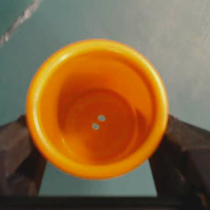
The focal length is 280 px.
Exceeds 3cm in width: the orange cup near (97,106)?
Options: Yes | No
Yes

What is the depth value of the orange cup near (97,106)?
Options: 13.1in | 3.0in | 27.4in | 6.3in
6.3in

